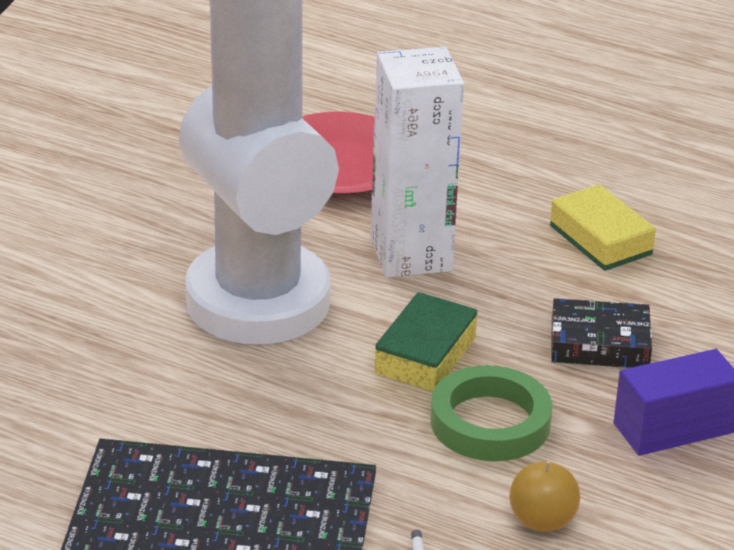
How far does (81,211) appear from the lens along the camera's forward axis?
2.190 m

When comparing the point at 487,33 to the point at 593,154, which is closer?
the point at 593,154

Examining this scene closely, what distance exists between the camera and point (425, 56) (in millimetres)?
2035

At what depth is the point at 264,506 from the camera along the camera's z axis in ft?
5.926

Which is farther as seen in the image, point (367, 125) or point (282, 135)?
point (367, 125)

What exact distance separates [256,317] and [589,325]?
316 mm

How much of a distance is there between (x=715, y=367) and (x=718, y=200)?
385mm

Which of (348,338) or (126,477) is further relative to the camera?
(348,338)

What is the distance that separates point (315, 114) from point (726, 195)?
0.456 metres

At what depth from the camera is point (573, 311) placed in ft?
6.645

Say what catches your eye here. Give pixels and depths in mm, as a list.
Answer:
- sponge (602, 227): 2133 mm

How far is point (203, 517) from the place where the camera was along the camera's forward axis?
1792 millimetres

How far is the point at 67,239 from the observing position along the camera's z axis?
7.044 ft

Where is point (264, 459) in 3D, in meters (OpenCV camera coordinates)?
(-0.090, 0.162, 1.857)

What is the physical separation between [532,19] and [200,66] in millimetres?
417

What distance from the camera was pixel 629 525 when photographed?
181.3cm

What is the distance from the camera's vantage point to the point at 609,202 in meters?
2.170

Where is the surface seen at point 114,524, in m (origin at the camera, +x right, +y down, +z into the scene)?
(-0.213, 0.211, 1.782)
